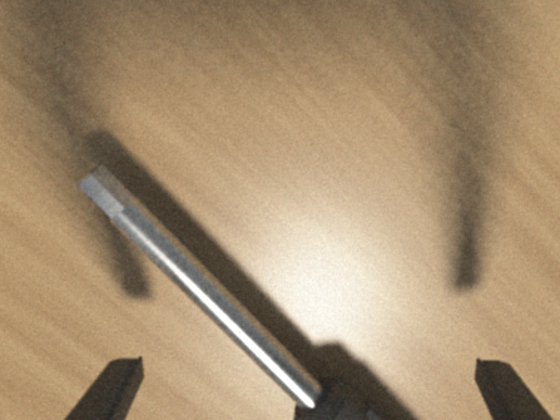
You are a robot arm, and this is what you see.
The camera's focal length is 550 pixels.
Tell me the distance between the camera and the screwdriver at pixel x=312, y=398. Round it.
13 cm
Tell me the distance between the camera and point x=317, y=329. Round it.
14 cm
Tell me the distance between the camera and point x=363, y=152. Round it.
12 cm
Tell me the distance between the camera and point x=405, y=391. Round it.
15 cm
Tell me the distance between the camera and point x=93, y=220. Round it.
13 cm
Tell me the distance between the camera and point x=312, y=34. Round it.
12 cm
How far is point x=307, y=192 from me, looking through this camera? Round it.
13 cm
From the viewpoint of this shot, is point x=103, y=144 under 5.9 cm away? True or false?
false
